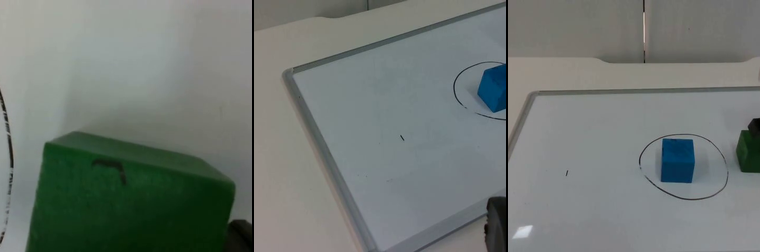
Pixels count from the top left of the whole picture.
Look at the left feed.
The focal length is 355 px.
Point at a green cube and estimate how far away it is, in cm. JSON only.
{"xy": [126, 217], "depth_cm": 9.4}
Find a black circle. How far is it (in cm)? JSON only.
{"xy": [3, 134], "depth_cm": 14.9}
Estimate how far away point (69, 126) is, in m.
0.14
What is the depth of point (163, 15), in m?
0.14
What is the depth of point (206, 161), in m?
0.14
